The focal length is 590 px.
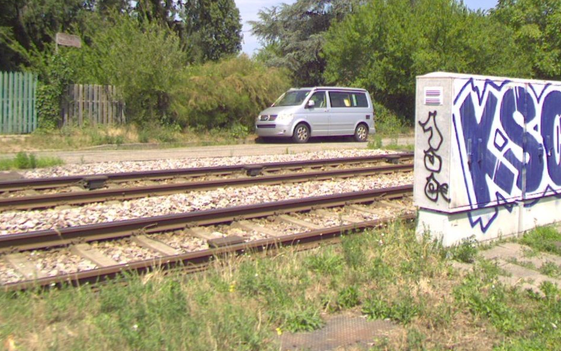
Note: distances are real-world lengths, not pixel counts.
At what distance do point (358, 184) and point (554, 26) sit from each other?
113ft

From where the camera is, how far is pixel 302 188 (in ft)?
30.7

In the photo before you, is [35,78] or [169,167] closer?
[169,167]

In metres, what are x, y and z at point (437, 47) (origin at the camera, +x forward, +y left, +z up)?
(28.58, -7.72, 6.05)

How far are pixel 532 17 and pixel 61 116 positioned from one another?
117 ft

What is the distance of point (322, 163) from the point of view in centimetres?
1299

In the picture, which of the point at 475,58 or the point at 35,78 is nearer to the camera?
the point at 35,78

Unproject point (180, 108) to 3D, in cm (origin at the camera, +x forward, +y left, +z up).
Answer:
(1964, 332, 213)

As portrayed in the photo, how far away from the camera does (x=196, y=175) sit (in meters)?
11.0

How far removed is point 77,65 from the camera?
62.6 ft

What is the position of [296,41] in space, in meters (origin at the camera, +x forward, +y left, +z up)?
(44.05, -1.26, 9.76)

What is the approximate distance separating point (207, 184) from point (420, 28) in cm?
1969

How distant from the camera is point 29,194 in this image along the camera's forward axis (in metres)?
8.75

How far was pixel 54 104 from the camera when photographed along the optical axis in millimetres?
18276

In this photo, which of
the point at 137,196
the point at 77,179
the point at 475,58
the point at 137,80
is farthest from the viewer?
the point at 475,58

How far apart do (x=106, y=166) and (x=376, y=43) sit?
18653mm

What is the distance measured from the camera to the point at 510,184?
17.4ft

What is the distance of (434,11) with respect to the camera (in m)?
27.3

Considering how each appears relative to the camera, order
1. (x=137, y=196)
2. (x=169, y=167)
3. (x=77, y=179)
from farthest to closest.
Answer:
(x=169, y=167), (x=77, y=179), (x=137, y=196)

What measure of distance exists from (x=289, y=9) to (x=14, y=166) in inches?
1584

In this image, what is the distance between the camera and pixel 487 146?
5.06 meters

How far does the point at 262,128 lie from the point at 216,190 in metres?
12.0

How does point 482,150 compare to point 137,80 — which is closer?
point 482,150
